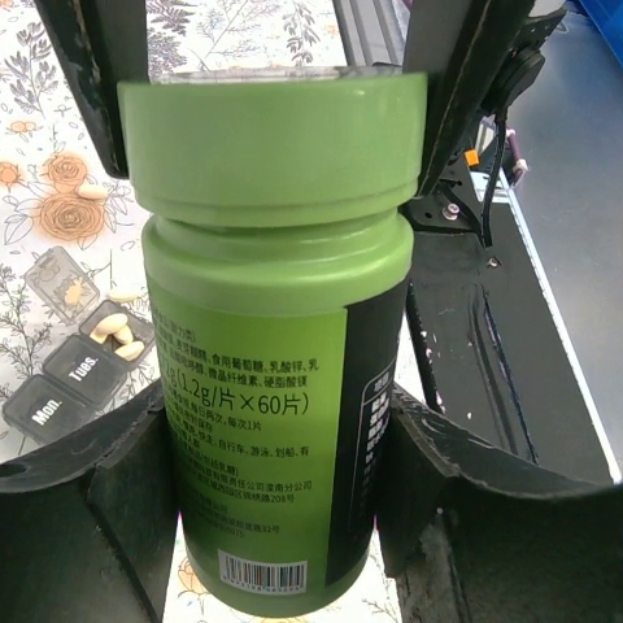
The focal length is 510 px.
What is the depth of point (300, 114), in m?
0.062
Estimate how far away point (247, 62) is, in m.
0.462
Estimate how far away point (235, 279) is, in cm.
7.3
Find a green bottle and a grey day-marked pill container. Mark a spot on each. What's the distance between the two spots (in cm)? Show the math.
Green bottle: pixel (274, 175), depth ≈ 6.6 cm
Grey day-marked pill container: pixel (40, 409), depth ≈ 25.7 cm
Offset across the image ≈ 13.9 cm
Depth offset = 25.7 - 6.6 = 19.1 cm
Distance = √(offset across the image² + depth offset²) = √(13.9² + 19.1²) = 23.6 cm
